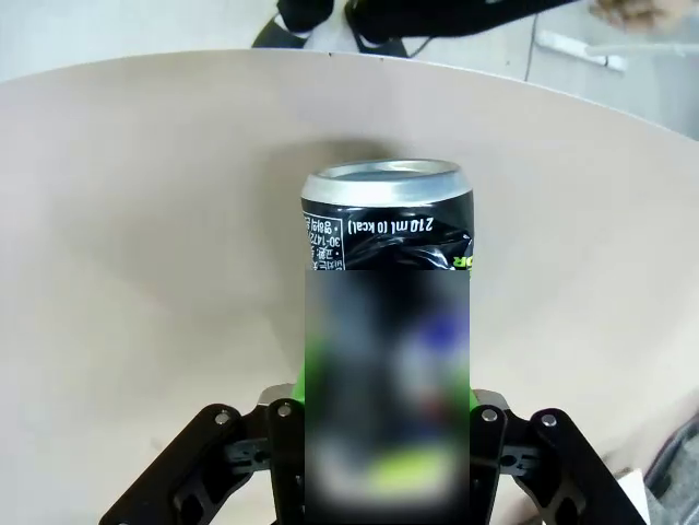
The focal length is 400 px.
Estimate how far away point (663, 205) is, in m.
0.209
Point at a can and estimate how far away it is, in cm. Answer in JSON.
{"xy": [394, 213], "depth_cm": 10.5}
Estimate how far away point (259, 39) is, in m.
0.857
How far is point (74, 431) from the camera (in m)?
0.156
